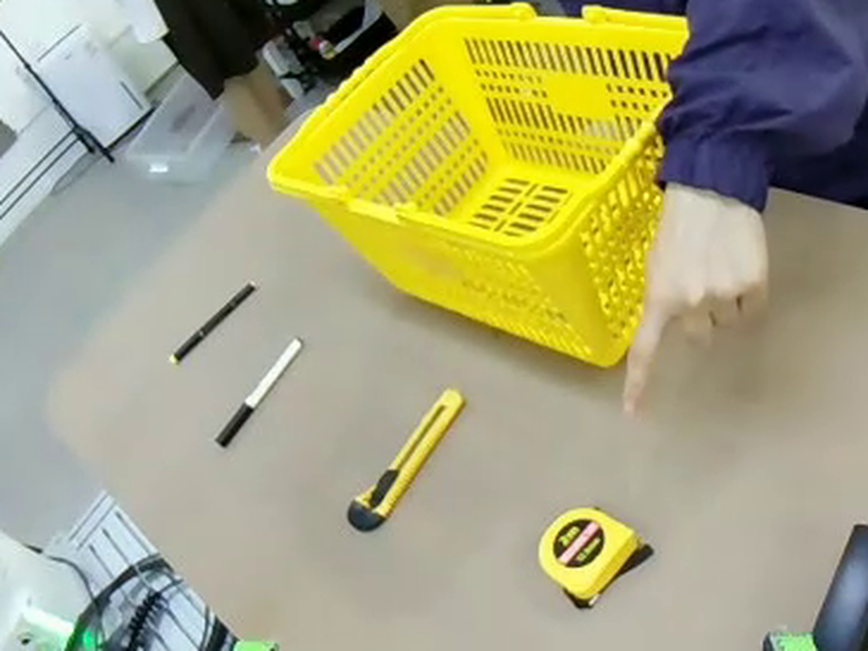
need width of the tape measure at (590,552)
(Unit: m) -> about 0.063 m
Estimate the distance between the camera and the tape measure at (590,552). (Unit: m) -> about 0.598 m
